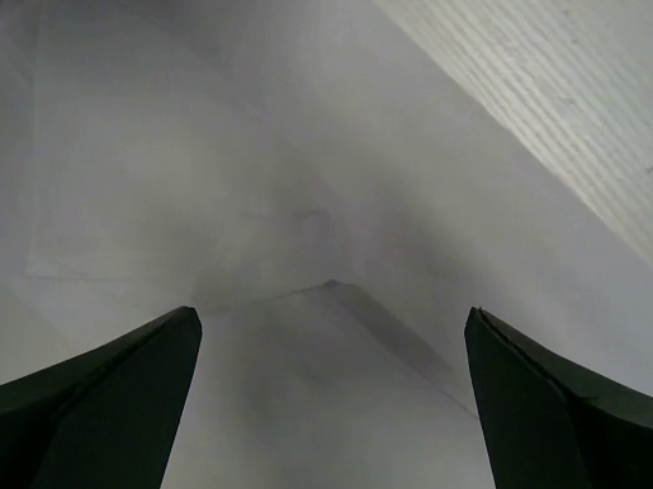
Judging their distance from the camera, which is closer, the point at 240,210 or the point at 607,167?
the point at 607,167

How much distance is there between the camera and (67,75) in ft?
0.80

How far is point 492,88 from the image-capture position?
20.3 centimetres

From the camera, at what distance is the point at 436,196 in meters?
0.21

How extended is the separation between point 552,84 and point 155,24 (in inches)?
6.86

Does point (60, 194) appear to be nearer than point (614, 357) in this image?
No

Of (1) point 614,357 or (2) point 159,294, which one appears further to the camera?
(2) point 159,294

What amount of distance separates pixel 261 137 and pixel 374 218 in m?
0.06

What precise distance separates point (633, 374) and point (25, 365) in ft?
1.02

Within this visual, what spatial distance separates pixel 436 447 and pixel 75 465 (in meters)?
0.19

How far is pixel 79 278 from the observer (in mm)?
262

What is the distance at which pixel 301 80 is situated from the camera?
0.720ft

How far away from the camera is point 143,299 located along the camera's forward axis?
0.839 feet

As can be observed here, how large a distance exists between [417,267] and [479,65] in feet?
0.29

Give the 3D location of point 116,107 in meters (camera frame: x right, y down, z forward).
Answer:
(-0.099, -0.065, 0.241)

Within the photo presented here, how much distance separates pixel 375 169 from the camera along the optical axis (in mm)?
219

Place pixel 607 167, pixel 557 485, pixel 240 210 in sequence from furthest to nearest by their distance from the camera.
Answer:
pixel 240 210 → pixel 607 167 → pixel 557 485

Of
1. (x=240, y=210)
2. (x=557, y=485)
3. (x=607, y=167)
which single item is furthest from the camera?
(x=240, y=210)

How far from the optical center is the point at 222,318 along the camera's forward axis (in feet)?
0.81

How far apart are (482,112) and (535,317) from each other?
9.2 cm

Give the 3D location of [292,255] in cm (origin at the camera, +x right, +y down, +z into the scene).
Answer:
(-1.6, 0.5, 23.4)

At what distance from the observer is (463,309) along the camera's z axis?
0.725 ft

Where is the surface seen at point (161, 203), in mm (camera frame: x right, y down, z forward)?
(-79, -20, 244)
